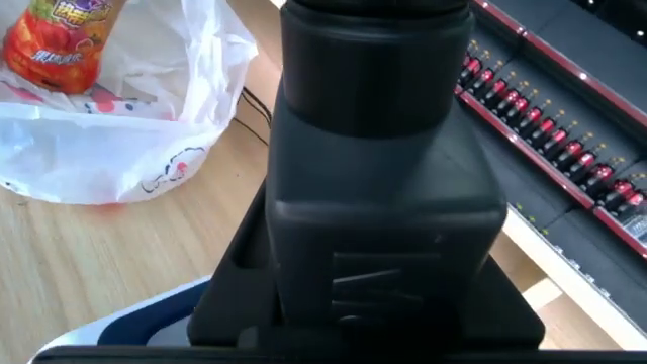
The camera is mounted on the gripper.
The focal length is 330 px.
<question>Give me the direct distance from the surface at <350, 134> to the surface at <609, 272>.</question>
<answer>77.8 in</answer>
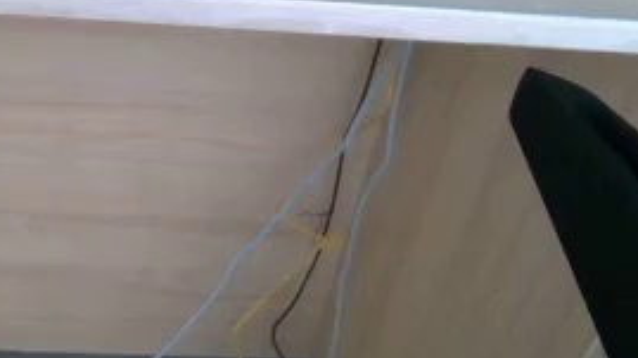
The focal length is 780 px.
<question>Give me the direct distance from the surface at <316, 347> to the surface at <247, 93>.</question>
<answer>19.1 in</answer>
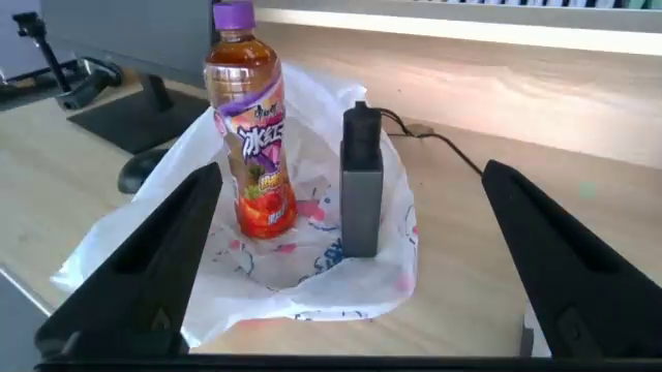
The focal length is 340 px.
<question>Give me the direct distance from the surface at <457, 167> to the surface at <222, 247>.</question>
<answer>11.8 in</answer>
